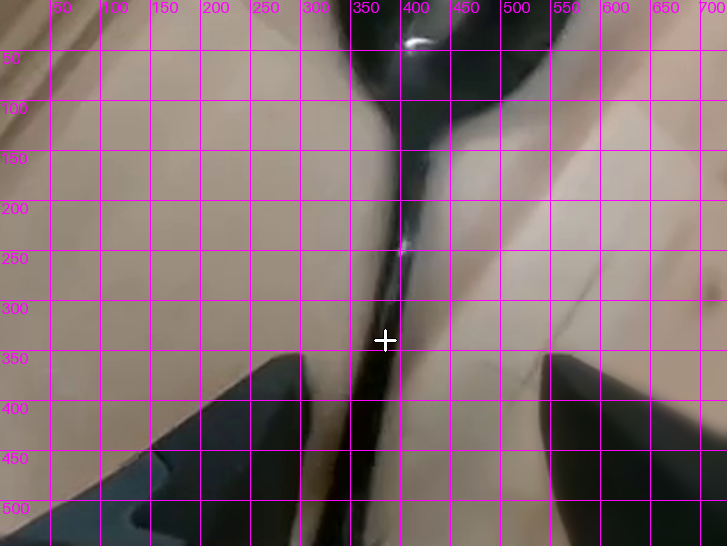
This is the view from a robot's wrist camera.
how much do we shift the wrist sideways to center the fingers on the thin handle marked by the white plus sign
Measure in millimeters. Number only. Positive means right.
-7

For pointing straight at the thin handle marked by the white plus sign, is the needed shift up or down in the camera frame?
up

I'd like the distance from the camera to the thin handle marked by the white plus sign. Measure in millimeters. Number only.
103

